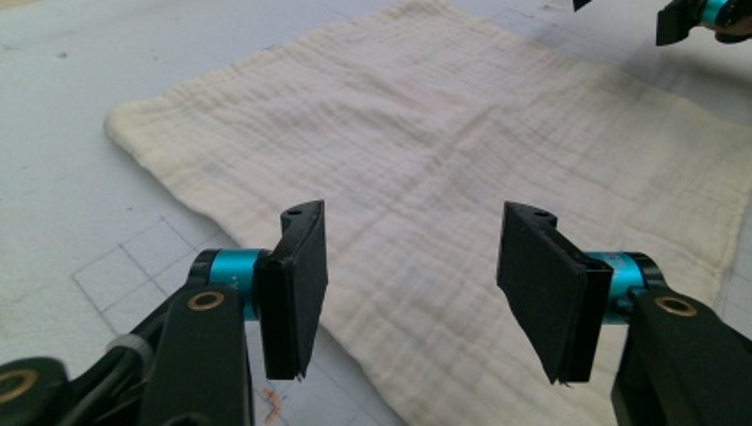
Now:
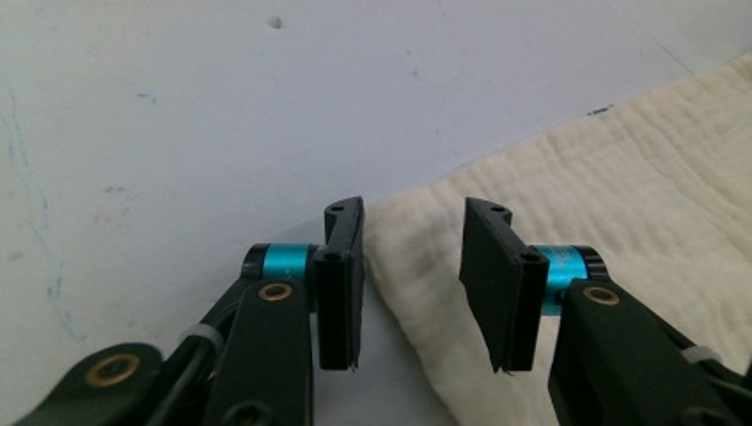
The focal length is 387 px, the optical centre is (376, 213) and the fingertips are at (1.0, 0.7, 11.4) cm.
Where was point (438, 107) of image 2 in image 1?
[168, 70]
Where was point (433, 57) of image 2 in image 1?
[168, 48]
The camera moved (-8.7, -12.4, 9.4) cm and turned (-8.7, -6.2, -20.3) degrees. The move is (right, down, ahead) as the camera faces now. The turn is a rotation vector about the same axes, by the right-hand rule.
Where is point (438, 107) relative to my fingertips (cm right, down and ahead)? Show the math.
Same point in image 1: (168, 70)
Lens distortion: small
With the camera's turn undone = (168, 70) rotated by (8.7, 6.2, 20.3) degrees = (278, -52)
Disparity in x = 278 - 438 = -160 px
Pixels from centre = 278 - 376 = -98 px
Depth = (focal length * move right - pixels from centre * move ahead) / disparity = (387 * (-8.7) - (-98) * 9.4) / (-160) = (-3366.9 - (-921.2)) / (-160) = -2445.7 / (-160) = 15.3 cm
Right of the camera = (x - centre x) * depth / focal length = (438 - 376) * 15.3 / 387 = 2.5 cm
Down from the camera = (y - centre y) * depth / focal length = (107 - 213) * 15.3 / 387 = -4.2 cm
Offset = (right, down, depth) - fingertips = (2.5, -4.2, 15.3) - (1.0, 0.7, 11.4) = (1.5, -4.9, 3.9) cm
Between the fingers? no
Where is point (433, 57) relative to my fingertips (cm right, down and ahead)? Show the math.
Same point in image 1: (168, 48)
Lens distortion: small
With the camera's turn undone = (168, 48) rotated by (8.7, 6.2, 20.3) degrees = (284, -77)
Disparity in x = 284 - 433 = -149 px
Pixels from centre = 284 - 376 = -92 px
Depth = (focal length * move right - pixels from centre * move ahead) / disparity = (387 * (-8.7) - (-92) * 9.4) / (-149) = (-3366.9 - (-864.8)) / (-149) = -2502.1 / (-149) = 16.8 cm
Right of the camera = (x - centre x) * depth / focal length = (433 - 376) * 16.8 / 387 = 2.5 cm
Down from the camera = (y - centre y) * depth / focal length = (57 - 213) * 16.8 / 387 = -6.8 cm
Offset = (right, down, depth) - fingertips = (2.5, -6.8, 16.8) - (1.0, 0.7, 11.4) = (1.5, -7.5, 5.4) cm
Between the fingers? no
